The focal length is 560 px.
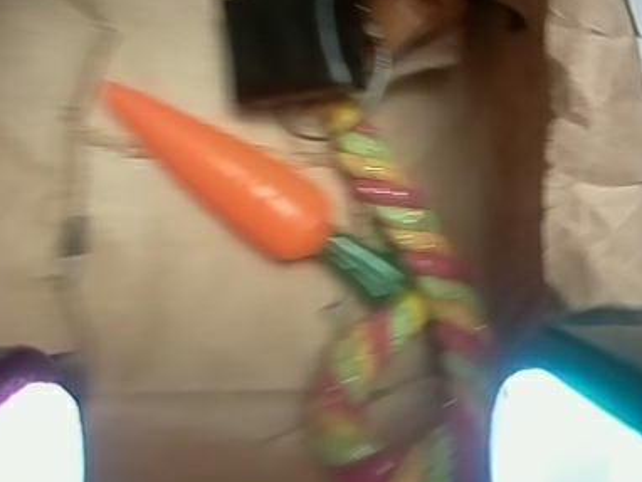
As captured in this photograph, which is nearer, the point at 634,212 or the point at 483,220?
the point at 634,212

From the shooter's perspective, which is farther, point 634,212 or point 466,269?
point 466,269

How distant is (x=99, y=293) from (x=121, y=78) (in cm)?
8.0

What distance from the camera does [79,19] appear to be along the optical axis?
0.193 metres

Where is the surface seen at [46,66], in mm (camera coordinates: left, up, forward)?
(101, 64, 191)

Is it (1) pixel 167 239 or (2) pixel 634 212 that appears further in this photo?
(1) pixel 167 239

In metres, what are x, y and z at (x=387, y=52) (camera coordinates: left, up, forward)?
(-0.024, 0.066, 0.193)

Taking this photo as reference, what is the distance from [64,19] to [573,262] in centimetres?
18.6

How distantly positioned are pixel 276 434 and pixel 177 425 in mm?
36

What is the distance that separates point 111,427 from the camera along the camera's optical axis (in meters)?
0.195

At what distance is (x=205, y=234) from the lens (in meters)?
0.206

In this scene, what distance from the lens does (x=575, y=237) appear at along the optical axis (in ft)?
0.403

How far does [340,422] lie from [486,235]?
8.5 centimetres

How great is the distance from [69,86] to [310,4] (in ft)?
0.308

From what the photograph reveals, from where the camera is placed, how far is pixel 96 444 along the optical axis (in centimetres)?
19.2

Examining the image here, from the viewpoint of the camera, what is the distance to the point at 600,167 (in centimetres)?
12.1

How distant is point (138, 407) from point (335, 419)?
2.78 inches

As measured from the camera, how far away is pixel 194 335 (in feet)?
0.673

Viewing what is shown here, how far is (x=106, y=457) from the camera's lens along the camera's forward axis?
0.192m

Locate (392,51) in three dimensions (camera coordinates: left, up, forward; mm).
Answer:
(-26, 67, 194)

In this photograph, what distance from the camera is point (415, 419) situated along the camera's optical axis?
0.209 m
